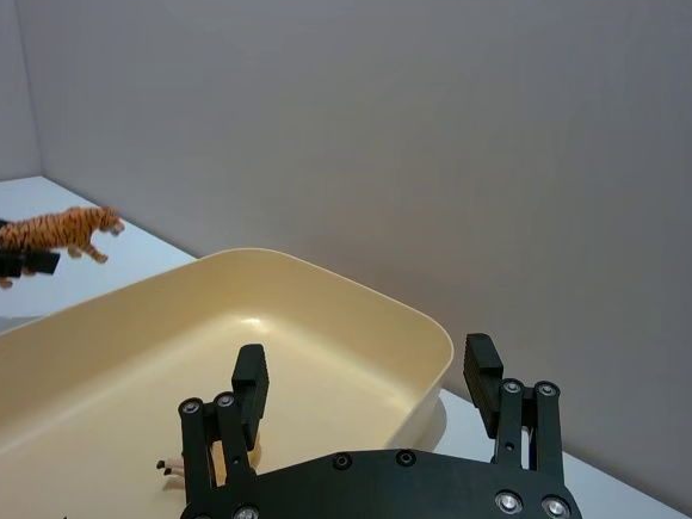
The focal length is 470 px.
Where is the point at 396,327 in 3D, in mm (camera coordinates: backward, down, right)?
(-409, 59, 44)

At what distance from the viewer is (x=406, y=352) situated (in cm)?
41.1

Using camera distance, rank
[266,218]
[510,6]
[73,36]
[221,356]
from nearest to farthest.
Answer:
1. [510,6]
2. [221,356]
3. [266,218]
4. [73,36]

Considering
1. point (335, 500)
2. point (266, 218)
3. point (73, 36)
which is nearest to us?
point (335, 500)

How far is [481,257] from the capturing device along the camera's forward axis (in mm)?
389

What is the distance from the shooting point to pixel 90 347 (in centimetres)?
37.8

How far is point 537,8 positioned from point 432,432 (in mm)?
328

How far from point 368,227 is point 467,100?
5.72 inches

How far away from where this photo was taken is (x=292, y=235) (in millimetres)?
500

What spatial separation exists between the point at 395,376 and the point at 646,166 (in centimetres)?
25.7

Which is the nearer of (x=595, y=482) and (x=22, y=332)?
(x=22, y=332)

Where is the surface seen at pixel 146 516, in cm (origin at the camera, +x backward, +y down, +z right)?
(-30.3, 16.5, -12.8)

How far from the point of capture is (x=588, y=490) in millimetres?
357

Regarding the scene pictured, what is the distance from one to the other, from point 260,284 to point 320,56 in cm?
22.4

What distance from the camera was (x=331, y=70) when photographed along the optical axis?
415 mm

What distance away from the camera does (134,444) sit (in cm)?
34.8

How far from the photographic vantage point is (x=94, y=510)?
0.306 meters

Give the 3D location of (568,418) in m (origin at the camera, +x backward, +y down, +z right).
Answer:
(-0.388, 0.133, 0.187)

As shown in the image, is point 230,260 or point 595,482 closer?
point 595,482

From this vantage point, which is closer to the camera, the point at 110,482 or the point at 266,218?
the point at 110,482

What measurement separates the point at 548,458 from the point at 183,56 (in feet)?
1.727

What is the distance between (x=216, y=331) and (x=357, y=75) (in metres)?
0.274

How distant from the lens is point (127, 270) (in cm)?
55.7
